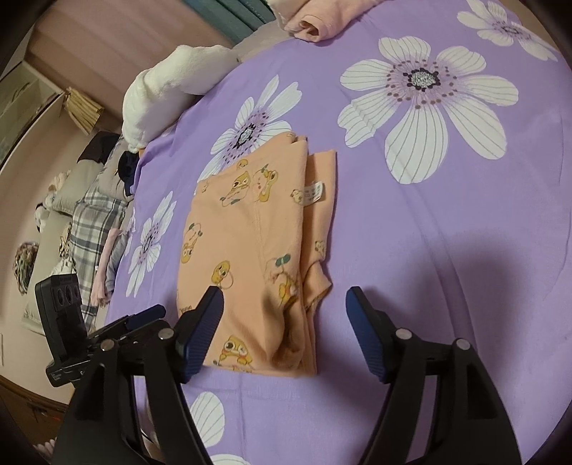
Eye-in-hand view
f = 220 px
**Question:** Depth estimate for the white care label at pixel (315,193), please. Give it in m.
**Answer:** 0.176 metres

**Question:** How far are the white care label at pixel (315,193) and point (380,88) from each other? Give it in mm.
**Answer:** 159 millimetres

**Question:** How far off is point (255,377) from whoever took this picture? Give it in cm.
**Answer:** 14.8 centimetres

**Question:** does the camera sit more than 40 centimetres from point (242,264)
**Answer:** no

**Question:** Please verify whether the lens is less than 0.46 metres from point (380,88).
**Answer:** yes

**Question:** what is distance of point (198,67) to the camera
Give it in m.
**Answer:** 0.364 metres

